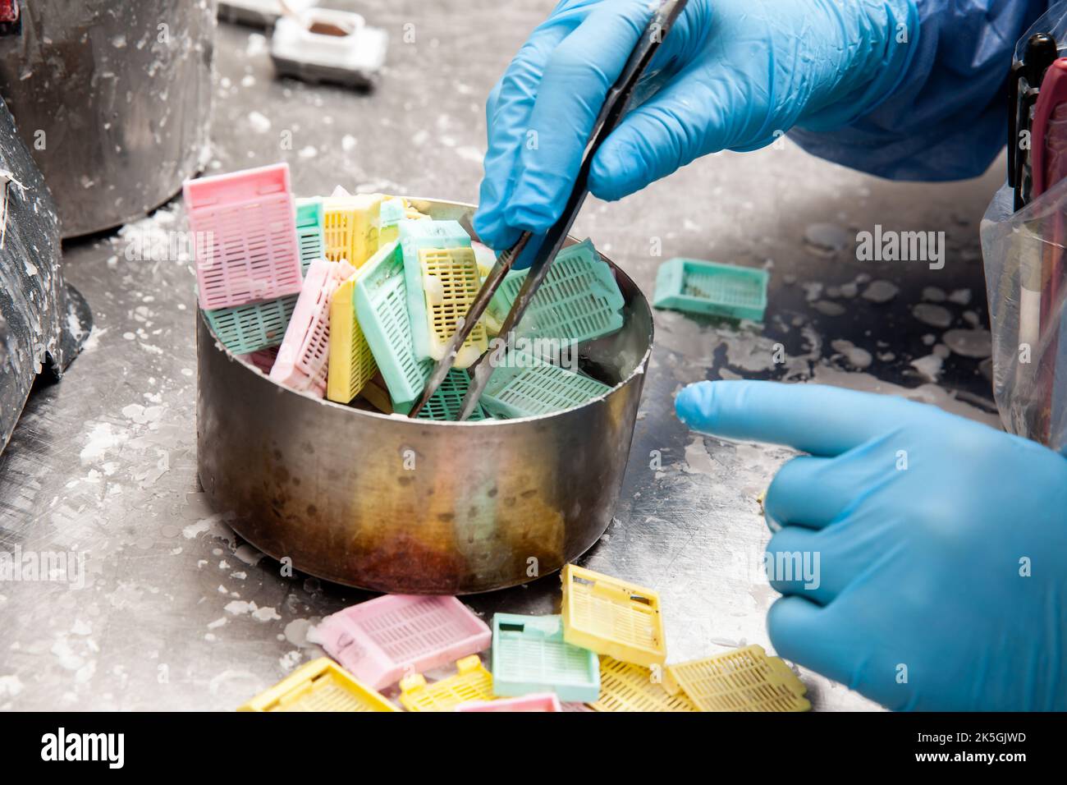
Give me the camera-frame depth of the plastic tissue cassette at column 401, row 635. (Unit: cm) 45.4 cm
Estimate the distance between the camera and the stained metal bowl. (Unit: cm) 44.3 cm
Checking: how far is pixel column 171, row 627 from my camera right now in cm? 45.7 cm
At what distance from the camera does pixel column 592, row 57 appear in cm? 48.1 cm
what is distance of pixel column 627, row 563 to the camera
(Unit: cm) 49.7 cm
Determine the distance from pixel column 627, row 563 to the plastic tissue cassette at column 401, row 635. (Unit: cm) 7.5 cm
